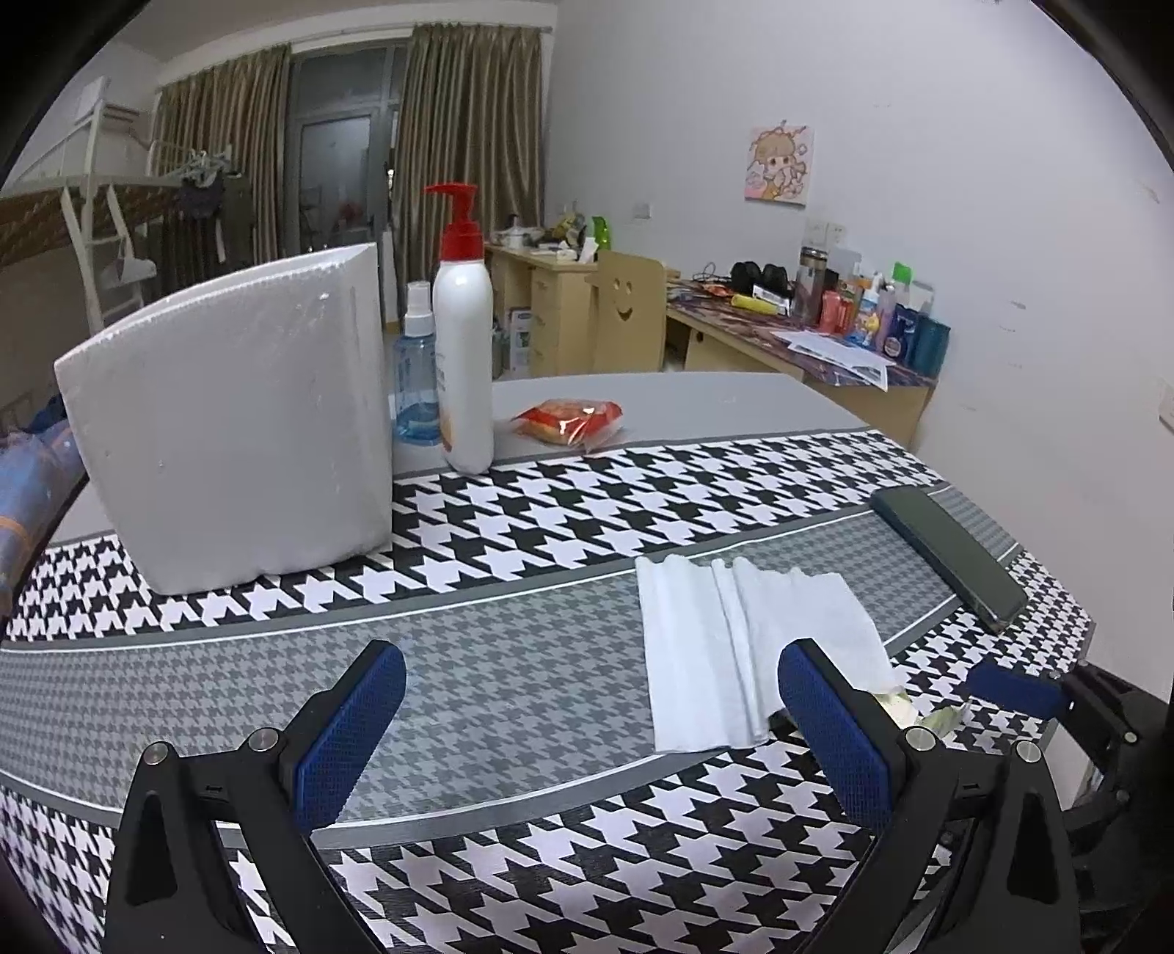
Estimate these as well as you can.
**Question:** Which side of the red snack packet at (569, 423), left or right from the camera's view, can a gripper come in from sideways with no risk of bumping the green pack?
A: right B: left
**Answer:** B

**Question:** Would it be false to say the green pack is to the right of the blue spray bottle at (415, 382) from the camera's view?
A: no B: yes
**Answer:** A

**Question:** Looking through the back of a transparency of this image, is the blue spray bottle at (415, 382) on the left or right of the tissues?
A: right B: left
**Answer:** A

**Question:** From the camera's view, is it untrue that the tissues is not to the left of the red-capped lotion bottle at (463, 353)?
A: yes B: no
**Answer:** B

**Question:** If you ran a tape measure from the lens to each object, which of the green pack or the red snack packet at (569, 423) would give the larger reading?
A: the red snack packet B: the green pack
**Answer:** A

**Question:** If a depth map placed the green pack at the distance where the red snack packet at (569, 423) really is, would the mapped distance for the green pack be too high or too low?
A: too low B: too high
**Answer:** B

